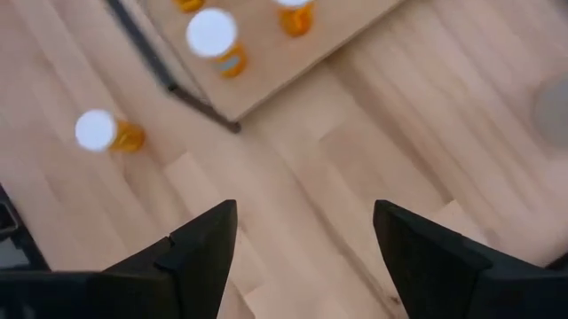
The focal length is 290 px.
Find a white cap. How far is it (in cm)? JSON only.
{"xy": [211, 27], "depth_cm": 26.1}
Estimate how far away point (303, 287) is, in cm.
34.9
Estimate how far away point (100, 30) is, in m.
0.393
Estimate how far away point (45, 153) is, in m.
0.389
